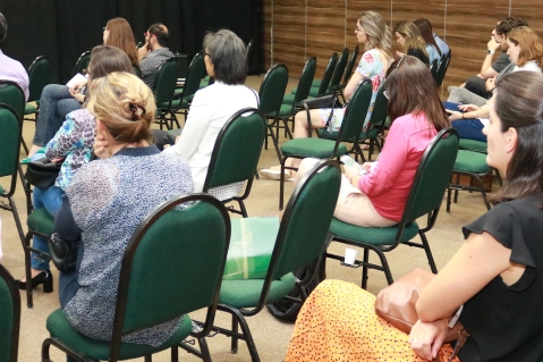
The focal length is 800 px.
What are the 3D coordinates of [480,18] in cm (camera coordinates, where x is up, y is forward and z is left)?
(182, 903, -234)

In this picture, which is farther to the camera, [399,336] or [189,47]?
[189,47]

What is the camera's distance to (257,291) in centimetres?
265

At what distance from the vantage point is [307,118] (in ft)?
19.5

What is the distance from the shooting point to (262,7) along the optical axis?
13008mm

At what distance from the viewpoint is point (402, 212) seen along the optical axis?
3.35 meters

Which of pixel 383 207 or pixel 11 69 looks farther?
pixel 11 69

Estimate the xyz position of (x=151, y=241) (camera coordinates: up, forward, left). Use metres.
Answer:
(-0.15, 2.04, 0.31)

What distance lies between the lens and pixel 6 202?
538 centimetres

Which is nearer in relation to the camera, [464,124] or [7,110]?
[7,110]

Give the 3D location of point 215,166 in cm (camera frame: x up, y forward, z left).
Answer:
(7, 362, 25)

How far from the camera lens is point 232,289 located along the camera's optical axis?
105 inches

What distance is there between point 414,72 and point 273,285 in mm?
1258

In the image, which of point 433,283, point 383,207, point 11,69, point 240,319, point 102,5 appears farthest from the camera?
point 102,5

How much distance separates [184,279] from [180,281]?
0.01m

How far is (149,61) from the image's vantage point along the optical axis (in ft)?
22.2

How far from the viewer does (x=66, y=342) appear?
2.30 meters

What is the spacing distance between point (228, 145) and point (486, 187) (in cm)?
270

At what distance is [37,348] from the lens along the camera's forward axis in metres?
3.23

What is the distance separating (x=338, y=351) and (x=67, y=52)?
405 inches

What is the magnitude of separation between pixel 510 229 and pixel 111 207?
107cm

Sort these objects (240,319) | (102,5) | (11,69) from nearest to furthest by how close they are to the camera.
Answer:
(240,319) → (11,69) → (102,5)

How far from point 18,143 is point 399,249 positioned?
7.00 feet
